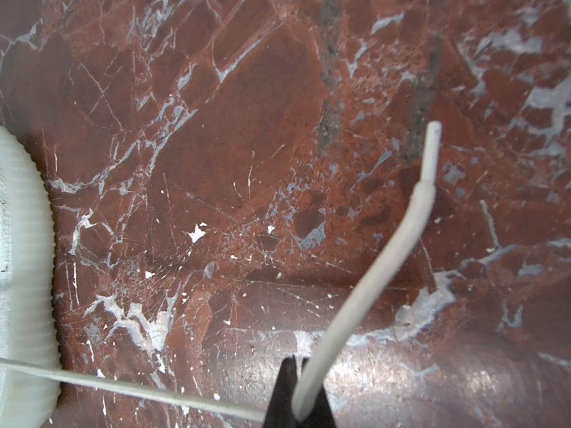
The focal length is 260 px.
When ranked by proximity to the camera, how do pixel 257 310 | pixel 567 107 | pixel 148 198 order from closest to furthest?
1. pixel 567 107
2. pixel 257 310
3. pixel 148 198

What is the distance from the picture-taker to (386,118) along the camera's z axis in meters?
0.125

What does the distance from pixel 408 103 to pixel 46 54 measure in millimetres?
279

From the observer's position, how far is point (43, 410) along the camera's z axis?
0.685 ft

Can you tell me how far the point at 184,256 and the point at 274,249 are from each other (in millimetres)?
64

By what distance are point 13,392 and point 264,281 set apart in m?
0.208

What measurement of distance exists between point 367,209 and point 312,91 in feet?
0.212

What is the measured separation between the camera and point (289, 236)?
14.5 centimetres

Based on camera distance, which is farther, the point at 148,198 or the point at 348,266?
the point at 148,198

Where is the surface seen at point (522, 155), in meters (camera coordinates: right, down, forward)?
(0.098, -0.023, 0.105)

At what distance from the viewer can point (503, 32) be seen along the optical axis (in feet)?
0.352

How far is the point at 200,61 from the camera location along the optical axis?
6.51 inches

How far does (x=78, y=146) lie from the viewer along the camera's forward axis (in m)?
0.211

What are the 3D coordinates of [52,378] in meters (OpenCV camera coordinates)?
(-0.184, 0.122, 0.212)

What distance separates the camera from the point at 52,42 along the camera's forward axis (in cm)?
21.9

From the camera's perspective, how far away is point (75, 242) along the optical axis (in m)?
0.214

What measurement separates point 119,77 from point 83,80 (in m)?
0.038

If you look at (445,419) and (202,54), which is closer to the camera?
(445,419)

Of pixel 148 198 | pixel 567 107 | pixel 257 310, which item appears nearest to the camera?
pixel 567 107

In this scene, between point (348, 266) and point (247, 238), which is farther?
point (247, 238)

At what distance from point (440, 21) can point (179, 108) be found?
14.9cm

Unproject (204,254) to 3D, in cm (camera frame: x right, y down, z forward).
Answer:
(-5.0, 2.4, 16.7)

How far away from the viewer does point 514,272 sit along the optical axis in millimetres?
107
